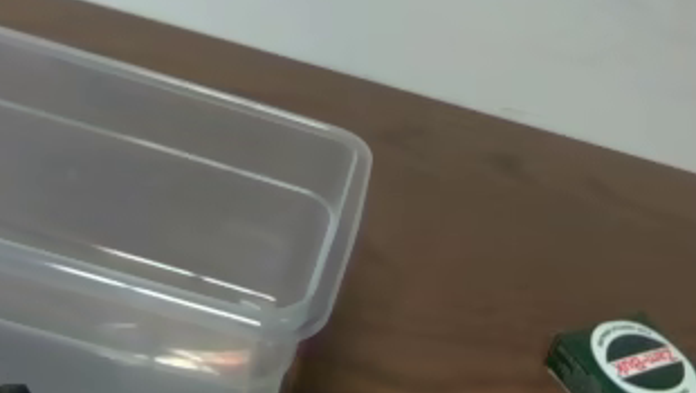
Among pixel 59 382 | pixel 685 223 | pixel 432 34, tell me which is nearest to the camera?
pixel 59 382

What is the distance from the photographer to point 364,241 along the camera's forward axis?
0.424 metres

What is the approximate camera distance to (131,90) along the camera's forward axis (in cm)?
31.0

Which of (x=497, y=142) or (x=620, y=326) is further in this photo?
(x=497, y=142)

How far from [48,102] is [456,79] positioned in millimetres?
365

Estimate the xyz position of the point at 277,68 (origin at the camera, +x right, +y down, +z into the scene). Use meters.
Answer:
(-0.055, -0.103, 0.590)

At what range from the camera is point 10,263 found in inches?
8.30

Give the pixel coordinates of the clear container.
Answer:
(25, 234)

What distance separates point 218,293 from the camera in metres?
0.355

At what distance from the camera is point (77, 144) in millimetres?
326

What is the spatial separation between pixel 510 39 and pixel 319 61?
15.9 centimetres

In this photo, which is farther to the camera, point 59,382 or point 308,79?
point 308,79

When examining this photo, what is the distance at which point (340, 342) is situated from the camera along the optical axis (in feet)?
1.149

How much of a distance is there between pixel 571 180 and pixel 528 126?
3.26 inches

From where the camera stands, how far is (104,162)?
0.330 meters

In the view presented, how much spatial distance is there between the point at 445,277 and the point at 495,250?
52 millimetres

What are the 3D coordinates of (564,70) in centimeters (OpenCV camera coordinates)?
(17.9, -10.3, 58.5)

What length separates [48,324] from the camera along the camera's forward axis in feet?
0.743
